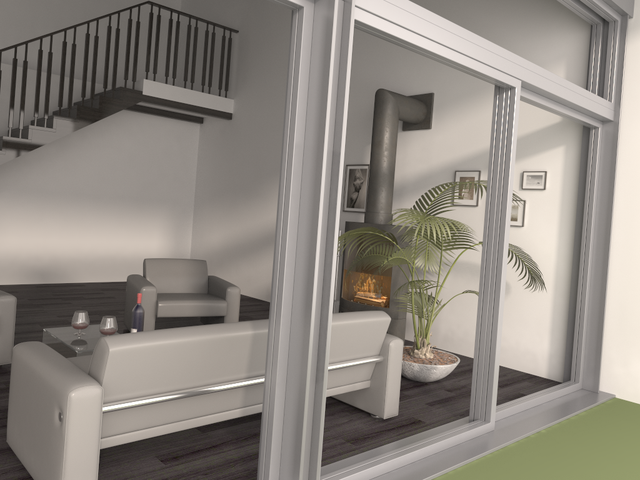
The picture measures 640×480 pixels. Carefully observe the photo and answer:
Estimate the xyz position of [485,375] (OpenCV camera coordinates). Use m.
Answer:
(1.04, 0.99, 3.48)

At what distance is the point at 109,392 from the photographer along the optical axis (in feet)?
7.71

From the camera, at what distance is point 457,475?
2859mm

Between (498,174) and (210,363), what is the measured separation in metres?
2.08

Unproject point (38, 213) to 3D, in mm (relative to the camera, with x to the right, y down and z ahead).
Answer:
(-3997, -73, 7862)

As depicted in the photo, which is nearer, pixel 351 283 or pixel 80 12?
pixel 351 283

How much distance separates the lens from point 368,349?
344cm

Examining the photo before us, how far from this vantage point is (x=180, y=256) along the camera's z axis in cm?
940

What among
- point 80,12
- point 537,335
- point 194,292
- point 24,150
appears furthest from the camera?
point 80,12

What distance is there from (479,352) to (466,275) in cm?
206

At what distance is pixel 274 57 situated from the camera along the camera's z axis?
8047mm

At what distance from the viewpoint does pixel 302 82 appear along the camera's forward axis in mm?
2369

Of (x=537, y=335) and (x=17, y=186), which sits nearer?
(x=537, y=335)

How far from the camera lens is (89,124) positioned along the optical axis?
7.30 metres

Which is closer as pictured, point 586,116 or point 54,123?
point 586,116

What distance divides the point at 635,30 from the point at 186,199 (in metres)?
7.00

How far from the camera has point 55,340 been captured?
3.92m

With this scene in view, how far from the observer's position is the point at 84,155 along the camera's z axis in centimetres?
824

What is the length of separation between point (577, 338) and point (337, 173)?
321 cm

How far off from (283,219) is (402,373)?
101 inches

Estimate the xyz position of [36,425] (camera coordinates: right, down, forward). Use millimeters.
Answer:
(-1228, 899, 2400)

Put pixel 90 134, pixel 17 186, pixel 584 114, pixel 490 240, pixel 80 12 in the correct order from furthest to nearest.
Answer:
pixel 80 12, pixel 90 134, pixel 17 186, pixel 584 114, pixel 490 240

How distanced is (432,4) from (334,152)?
4290mm
